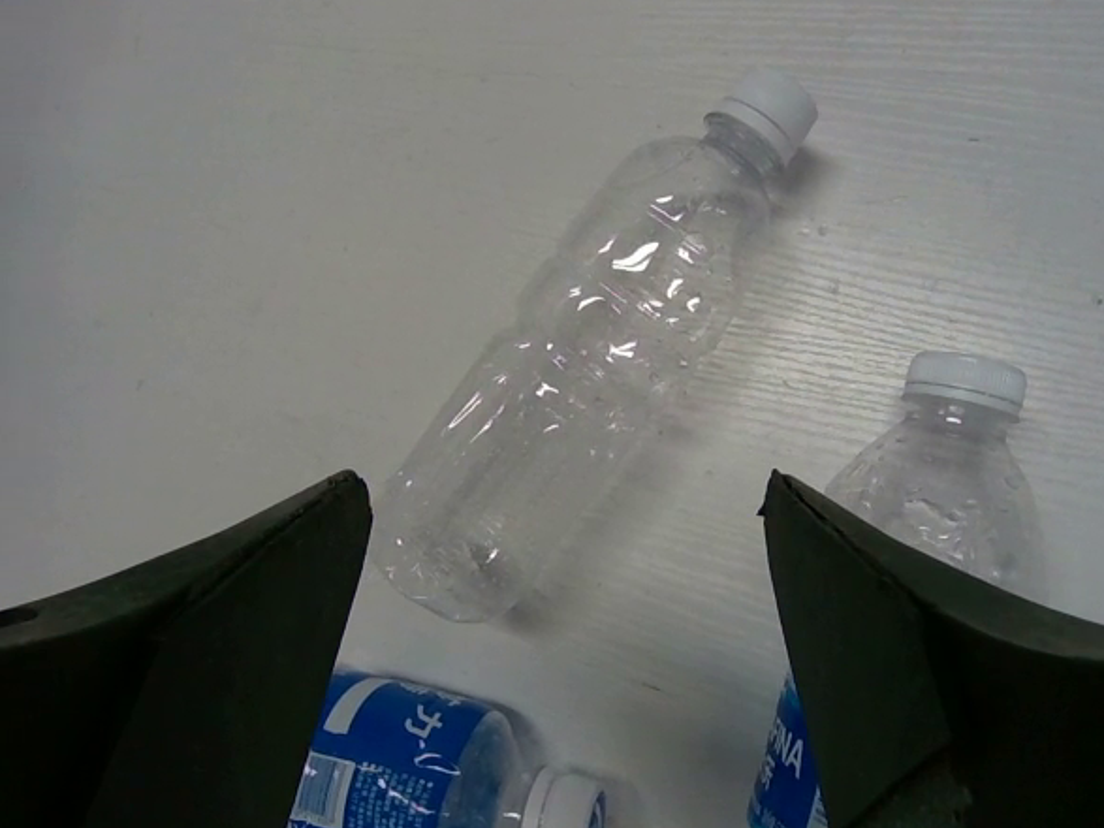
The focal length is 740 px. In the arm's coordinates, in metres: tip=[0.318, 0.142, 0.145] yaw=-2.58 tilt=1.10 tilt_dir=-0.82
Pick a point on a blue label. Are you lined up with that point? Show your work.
Blue label: pixel (380, 768)
Where the gripper would land, going straight down: (705, 512)
Error right in the image ≈ -0.097 m
Error up in the image ≈ -0.085 m
Image right, in the arm's axes = (cos(yaw), sin(yaw)) = (cos(-2.58), sin(-2.58)) = (-0.846, -0.533)
Image up, in the arm's axes = (-sin(yaw), cos(yaw)) = (0.533, -0.846)
Move = error right × image right + error up × image up = -0.097 × (-0.846, -0.533) + (-0.085) × (0.533, -0.846) = (0.037, 0.124) m
Target = tip + move = (0.318, 0.142) + (0.037, 0.124) = (0.355, 0.266) m
Distance to move = √(0.037² + 0.124²) = 0.129 m
Lined up (within 0.02 m)? 0.129 ≥ 0.02, so no
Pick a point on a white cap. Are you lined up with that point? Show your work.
White cap: pixel (770, 100)
Where the gripper would land, going straight down: (705, 512)
Error right in the image ≈ 0.033 m
Error up in the image ≈ 0.130 m
Image right, in the arm's axes = (cos(yaw), sin(yaw)) = (cos(-2.58), sin(-2.58)) = (-0.846, -0.533)
Image up, in the arm's axes = (-sin(yaw), cos(yaw)) = (0.533, -0.846)
Move = error right × image right + error up × image up = 0.033 × (-0.846, -0.533) + 0.130 × (0.533, -0.846) = (0.041, -0.128) m
Target = tip + move = (0.318, 0.142) + (0.041, -0.128) = (0.359, 0.014) m
Distance to move = √(0.041² + (-0.128)²) = 0.134 m
Lined up (within 0.02 m)? 0.134 ≥ 0.02, so no
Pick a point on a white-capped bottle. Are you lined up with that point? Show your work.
White-capped bottle: pixel (636, 294)
Where the gripper would land, going straight down: (705, 512)
Error right in the image ≈ -0.013 m
Error up in the image ≈ 0.071 m
Image right, in the arm's axes = (cos(yaw), sin(yaw)) = (cos(-2.58), sin(-2.58)) = (-0.846, -0.533)
Image up, in the arm's axes = (-sin(yaw), cos(yaw)) = (0.533, -0.846)
Move = error right × image right + error up × image up = -0.013 × (-0.846, -0.533) + 0.071 × (0.533, -0.846) = (0.049, -0.053) m
Target = tip + move = (0.318, 0.142) + (0.049, -0.053) = (0.367, 0.089) m
Distance to move = √(0.049² + (-0.053)²) = 0.072 m
Lined up (within 0.02 m)? 0.072 ≥ 0.02, so no
